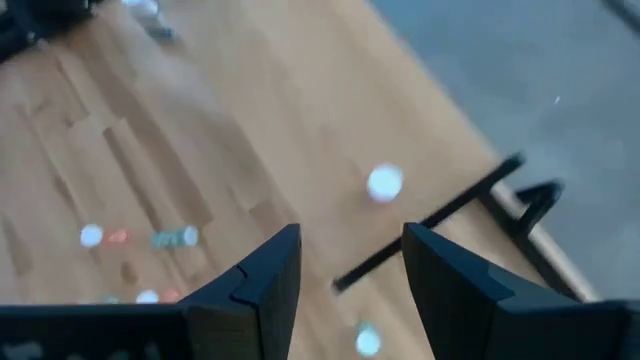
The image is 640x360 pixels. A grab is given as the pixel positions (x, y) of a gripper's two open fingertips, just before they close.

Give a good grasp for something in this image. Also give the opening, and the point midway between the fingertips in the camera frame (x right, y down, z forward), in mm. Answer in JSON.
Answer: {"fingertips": [[358, 176], [405, 202]], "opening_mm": 46, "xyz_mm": [48, 7, 285]}

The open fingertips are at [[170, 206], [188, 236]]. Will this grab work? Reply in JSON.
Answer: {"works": false, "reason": "finger_hits_object"}

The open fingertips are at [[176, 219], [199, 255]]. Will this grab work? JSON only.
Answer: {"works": true}

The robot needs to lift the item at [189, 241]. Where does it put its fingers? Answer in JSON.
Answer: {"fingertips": [[180, 222], [197, 250]]}

